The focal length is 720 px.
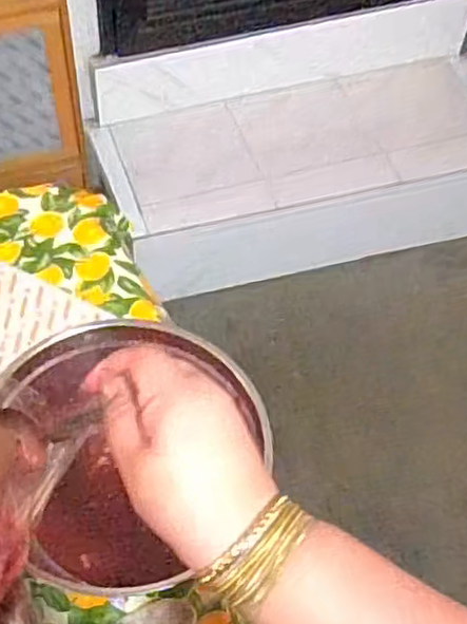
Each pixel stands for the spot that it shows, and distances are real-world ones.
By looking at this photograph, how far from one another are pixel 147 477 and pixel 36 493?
7.55 inches

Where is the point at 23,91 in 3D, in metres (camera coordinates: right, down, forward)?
(-0.375, -0.385, 1.294)

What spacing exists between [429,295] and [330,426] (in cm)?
40.1

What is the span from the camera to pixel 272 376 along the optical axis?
172.3cm

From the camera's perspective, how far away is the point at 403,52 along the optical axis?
186.8 centimetres

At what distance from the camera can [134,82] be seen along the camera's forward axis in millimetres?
1692

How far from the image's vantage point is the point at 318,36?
182.3cm

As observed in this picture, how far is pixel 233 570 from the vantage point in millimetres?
340

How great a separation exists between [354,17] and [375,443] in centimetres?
99.3

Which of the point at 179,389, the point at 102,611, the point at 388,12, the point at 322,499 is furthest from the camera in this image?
the point at 388,12

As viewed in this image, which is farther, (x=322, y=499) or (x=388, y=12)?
(x=388, y=12)

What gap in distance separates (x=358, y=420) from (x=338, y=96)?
780 mm

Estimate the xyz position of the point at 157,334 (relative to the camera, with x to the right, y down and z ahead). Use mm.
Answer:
(-78, 24, 722)

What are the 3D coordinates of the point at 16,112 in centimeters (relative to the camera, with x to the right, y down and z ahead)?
(-39.5, -35.5, 131.3)

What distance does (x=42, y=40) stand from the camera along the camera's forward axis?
1243 mm

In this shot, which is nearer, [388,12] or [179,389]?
[179,389]

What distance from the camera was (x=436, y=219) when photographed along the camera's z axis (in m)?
1.808

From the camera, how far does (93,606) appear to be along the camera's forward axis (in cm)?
68.1

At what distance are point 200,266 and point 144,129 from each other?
34.3cm

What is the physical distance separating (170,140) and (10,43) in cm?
56.3

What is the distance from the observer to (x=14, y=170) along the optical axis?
1.375m

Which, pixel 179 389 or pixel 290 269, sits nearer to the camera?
pixel 179 389

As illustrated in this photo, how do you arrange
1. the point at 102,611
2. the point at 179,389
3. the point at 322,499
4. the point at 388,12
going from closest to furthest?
the point at 179,389 → the point at 102,611 → the point at 322,499 → the point at 388,12
